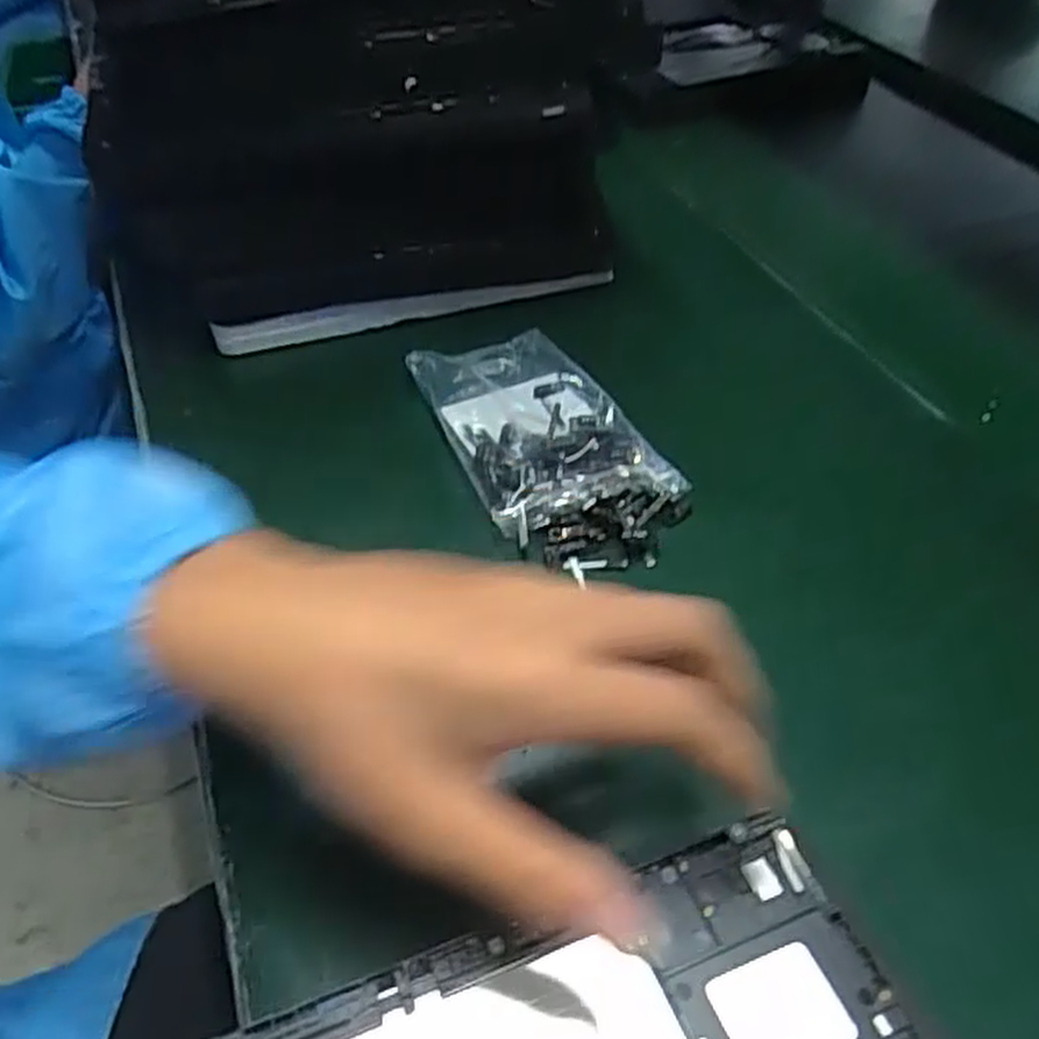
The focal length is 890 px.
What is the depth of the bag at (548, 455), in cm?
44.3
